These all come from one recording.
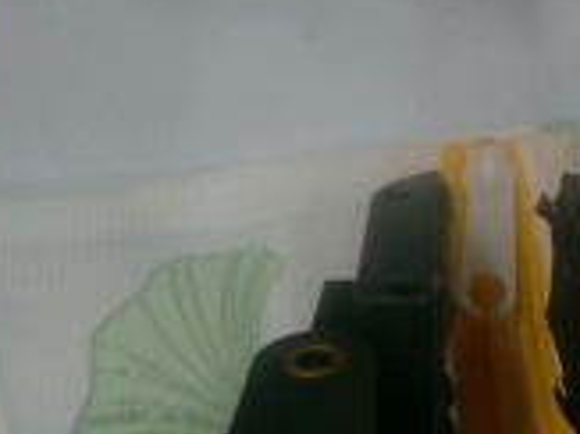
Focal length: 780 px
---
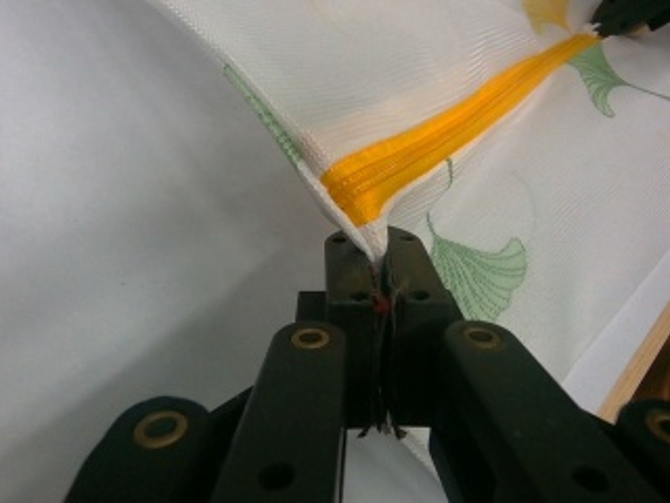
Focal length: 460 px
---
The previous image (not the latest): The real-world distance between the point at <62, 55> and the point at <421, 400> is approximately 10.7 centimetres.
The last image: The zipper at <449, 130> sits 17.9 centimetres from the camera.
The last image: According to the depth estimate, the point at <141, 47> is 14.5 centimetres from the camera.
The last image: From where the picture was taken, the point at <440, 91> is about 18.5 centimetres away.
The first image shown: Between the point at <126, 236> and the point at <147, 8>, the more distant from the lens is the point at <147, 8>.
